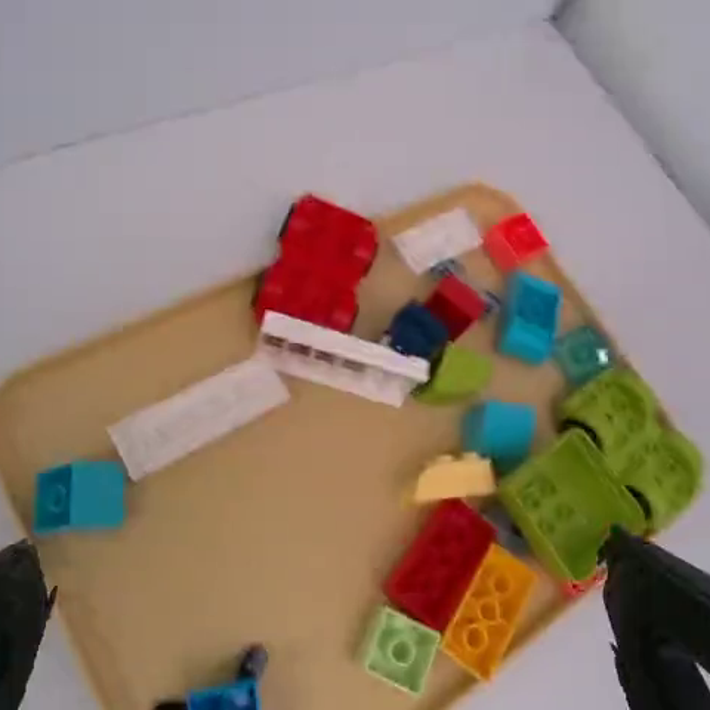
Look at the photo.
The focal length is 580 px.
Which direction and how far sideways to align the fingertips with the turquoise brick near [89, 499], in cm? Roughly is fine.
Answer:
12 centimetres to the left.
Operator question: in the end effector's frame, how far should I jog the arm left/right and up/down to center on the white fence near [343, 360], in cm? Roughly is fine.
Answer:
The gripper should go 1 centimetre to the right and 8 centimetres down.
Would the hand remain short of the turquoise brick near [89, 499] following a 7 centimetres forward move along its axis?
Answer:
Yes.
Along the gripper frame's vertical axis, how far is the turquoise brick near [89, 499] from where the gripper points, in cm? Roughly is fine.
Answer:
It's 11 centimetres down.
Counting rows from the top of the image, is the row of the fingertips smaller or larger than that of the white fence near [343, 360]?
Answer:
The row number is larger for the fingertips.
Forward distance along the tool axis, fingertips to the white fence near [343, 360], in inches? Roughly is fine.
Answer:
About 9 inches.
